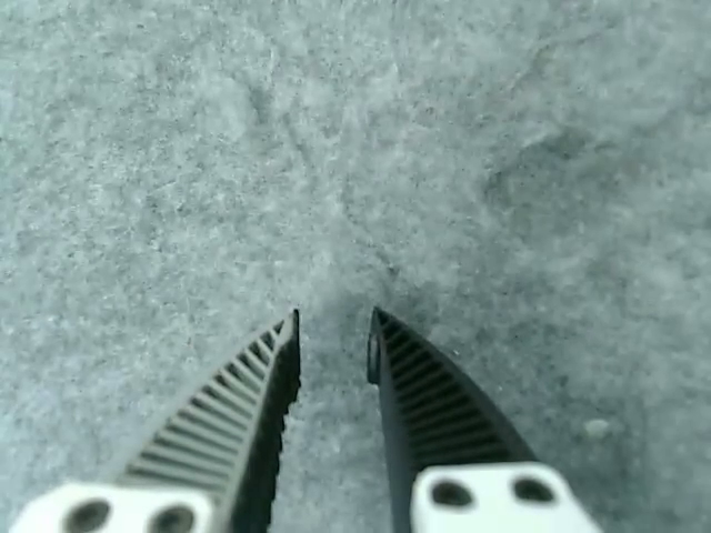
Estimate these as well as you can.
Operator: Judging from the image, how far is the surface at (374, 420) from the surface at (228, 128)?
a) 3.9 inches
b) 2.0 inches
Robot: a) 3.9 inches
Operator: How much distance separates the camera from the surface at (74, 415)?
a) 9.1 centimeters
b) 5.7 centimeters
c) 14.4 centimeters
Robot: c) 14.4 centimeters
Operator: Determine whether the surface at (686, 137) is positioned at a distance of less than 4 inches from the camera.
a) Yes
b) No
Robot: b) No
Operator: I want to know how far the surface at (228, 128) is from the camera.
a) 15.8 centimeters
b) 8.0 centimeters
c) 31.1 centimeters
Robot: a) 15.8 centimeters
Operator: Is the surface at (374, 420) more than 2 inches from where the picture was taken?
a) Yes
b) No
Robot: a) Yes
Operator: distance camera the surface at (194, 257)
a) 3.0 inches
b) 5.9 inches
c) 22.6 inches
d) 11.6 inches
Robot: b) 5.9 inches
